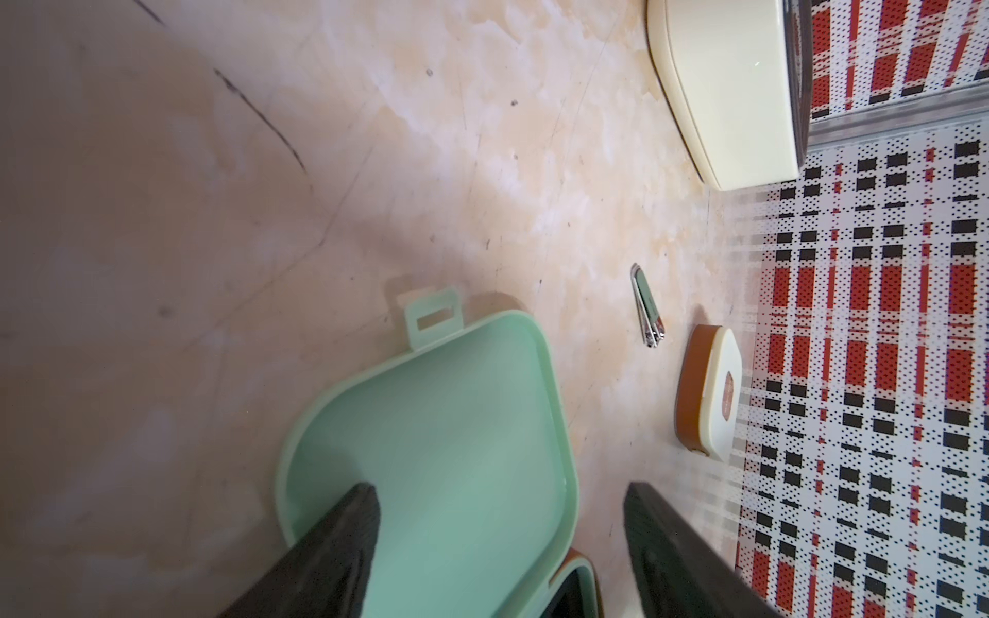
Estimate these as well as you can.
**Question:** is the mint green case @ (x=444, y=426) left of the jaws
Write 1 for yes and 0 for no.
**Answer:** 1

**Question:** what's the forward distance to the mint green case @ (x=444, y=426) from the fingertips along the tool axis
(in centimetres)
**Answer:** 2.7

